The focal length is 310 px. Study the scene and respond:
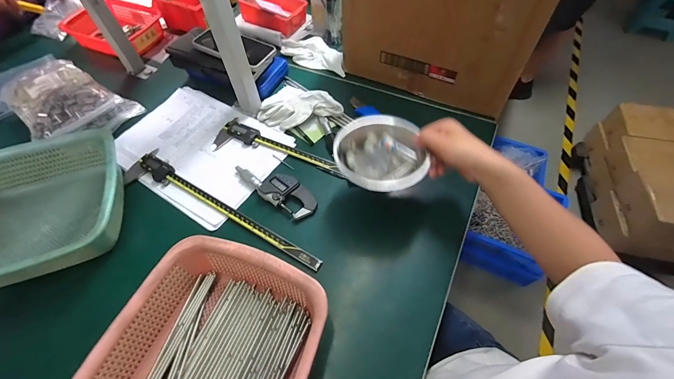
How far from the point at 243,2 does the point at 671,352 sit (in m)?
0.860

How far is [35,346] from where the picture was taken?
539mm

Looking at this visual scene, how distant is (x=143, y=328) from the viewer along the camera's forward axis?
14.49 inches

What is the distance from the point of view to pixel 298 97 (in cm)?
56.7

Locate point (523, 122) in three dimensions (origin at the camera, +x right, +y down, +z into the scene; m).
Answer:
(0.905, -0.324, 1.495)

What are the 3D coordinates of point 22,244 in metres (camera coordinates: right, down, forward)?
(-0.483, 0.085, 0.474)

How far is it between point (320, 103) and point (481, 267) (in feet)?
3.091

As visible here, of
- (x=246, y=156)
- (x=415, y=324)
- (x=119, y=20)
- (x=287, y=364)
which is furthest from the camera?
(x=119, y=20)

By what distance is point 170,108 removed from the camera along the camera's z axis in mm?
626

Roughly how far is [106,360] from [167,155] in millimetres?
337

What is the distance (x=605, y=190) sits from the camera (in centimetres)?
106.4

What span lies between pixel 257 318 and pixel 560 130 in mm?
1556

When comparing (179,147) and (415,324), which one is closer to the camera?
(415,324)

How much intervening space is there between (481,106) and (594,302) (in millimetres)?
405

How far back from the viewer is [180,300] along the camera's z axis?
40.9 cm

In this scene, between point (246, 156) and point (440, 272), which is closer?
point (440, 272)

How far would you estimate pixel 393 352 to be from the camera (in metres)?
0.425

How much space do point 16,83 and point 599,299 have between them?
0.920 meters

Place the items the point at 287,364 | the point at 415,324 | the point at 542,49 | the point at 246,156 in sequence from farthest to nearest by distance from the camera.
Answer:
1. the point at 542,49
2. the point at 246,156
3. the point at 415,324
4. the point at 287,364

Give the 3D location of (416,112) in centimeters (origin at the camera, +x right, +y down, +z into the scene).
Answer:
(15.9, -15.4, 61.4)

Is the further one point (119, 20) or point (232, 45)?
point (119, 20)

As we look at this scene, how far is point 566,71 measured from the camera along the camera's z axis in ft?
5.028

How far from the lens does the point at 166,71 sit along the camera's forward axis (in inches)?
27.70
